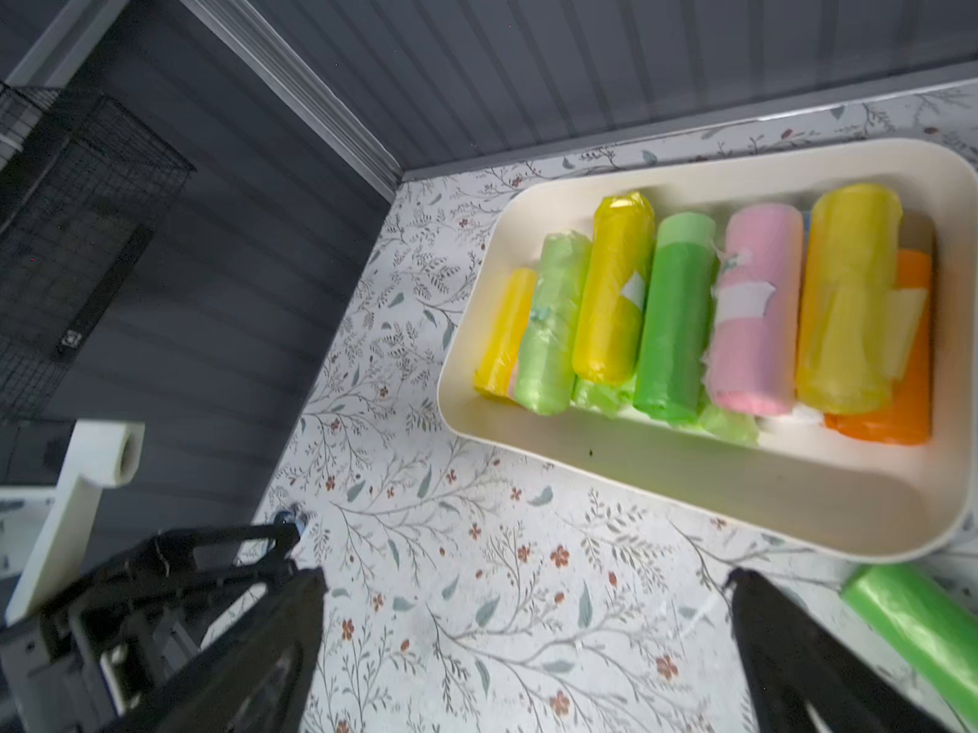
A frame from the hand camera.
Q1. how far is the storage box @ (868, 502) off the gripper centerline, left or right? Report lengths in inches. Answer in a sentence.
A1. In the left-right direction, the storage box @ (868, 502) is displaced from the claw by 8.7 in right.

Q2. how far is the larger yellow roll @ (844, 383) off the gripper centerline, left or right? Report lengths in inches. Answer in a sentence.
A2. In the left-right direction, the larger yellow roll @ (844, 383) is displaced from the claw by 7.0 in right.

Q3. how far is the darker green roll @ (669, 352) off the gripper centerline, left or right? Report lengths in inches. Answer in a sentence.
A3. In the left-right direction, the darker green roll @ (669, 352) is displaced from the claw by 3.7 in right.

Q4. how far is the pale green roll @ (543, 390) off the gripper centerline, left or right? Report lengths in inches. Answer in a sentence.
A4. In the left-right direction, the pale green roll @ (543, 390) is displaced from the claw by 0.3 in right.

